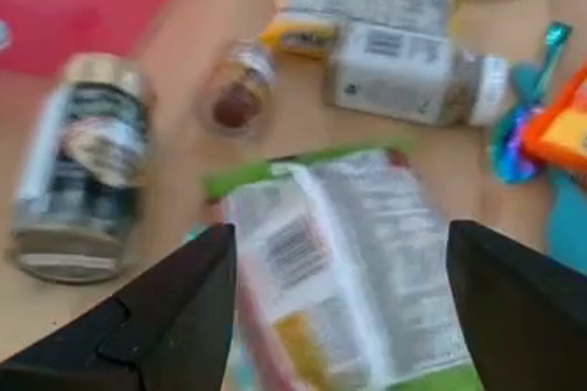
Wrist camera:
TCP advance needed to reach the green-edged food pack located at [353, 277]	0.11 metres
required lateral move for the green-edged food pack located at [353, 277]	right
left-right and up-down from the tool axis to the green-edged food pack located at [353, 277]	right: 0.02 metres, down: 0.08 metres
